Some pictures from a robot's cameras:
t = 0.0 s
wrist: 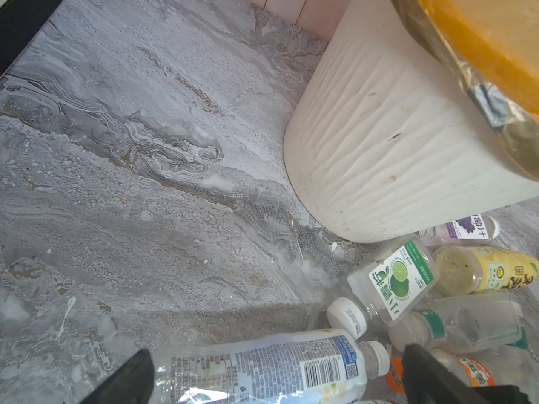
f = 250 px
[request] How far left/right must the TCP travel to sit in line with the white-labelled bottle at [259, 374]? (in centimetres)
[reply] Left by 1.2 centimetres
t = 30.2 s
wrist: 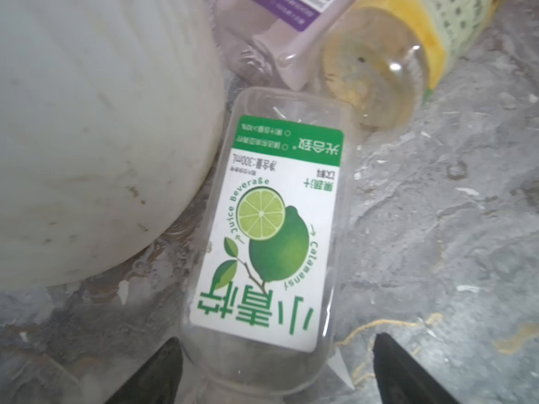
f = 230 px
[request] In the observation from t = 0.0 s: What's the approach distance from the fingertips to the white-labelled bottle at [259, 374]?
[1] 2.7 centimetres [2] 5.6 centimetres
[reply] 2
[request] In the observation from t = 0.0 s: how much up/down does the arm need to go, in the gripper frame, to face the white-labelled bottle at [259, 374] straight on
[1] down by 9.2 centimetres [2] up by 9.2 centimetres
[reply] 1
